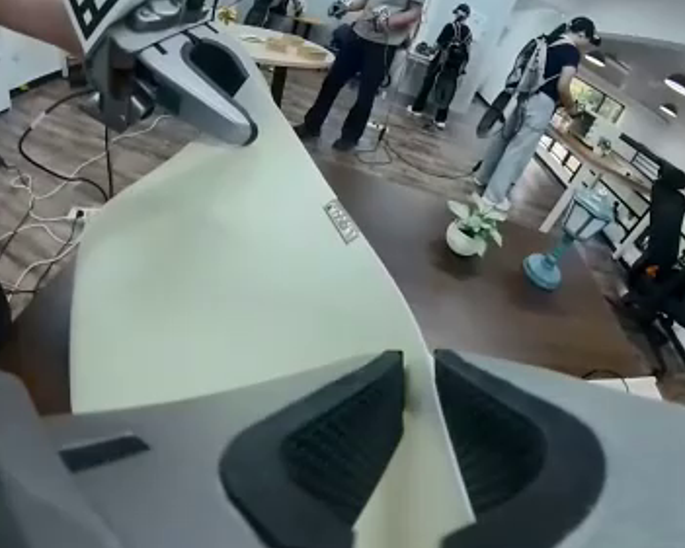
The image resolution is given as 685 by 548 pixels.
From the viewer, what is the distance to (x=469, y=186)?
2.374 metres

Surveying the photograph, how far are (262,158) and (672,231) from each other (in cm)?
226.7

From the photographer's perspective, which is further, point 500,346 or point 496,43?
point 496,43

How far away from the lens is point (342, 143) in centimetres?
227.1

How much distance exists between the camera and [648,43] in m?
1.457

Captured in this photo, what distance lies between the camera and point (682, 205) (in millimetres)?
1061

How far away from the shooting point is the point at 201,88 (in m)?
0.185

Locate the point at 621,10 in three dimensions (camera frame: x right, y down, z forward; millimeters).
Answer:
(3360, -3192, 1626)

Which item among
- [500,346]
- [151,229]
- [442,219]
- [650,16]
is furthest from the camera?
[650,16]

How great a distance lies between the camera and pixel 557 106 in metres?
1.510

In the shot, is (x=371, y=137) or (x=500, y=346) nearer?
(x=500, y=346)

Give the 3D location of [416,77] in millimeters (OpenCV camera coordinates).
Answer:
(977, -2844, 3543)

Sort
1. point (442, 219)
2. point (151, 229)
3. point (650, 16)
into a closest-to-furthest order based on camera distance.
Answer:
point (151, 229), point (442, 219), point (650, 16)

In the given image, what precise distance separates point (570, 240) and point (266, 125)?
46.8cm

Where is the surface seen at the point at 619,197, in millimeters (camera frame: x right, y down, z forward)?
(3132, -733, 2340)

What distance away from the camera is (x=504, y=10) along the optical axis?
2870mm

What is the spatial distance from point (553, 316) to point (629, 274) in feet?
5.494

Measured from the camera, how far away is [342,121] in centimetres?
268.3

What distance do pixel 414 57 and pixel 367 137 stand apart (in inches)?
80.00

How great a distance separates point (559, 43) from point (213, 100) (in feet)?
7.581

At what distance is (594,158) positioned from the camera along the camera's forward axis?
1476mm

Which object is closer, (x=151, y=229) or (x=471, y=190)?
(x=151, y=229)

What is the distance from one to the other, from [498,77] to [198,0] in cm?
544.8
